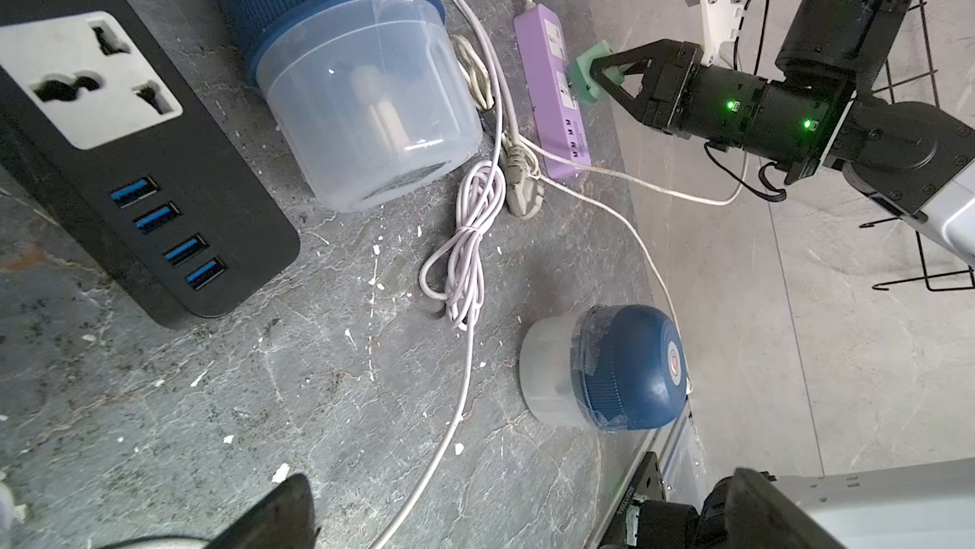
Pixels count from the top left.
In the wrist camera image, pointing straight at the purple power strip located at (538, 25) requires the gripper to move up.
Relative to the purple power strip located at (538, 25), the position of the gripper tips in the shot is lower.
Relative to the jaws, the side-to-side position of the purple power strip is 17 mm right.
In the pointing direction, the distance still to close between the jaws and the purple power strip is 411 mm.
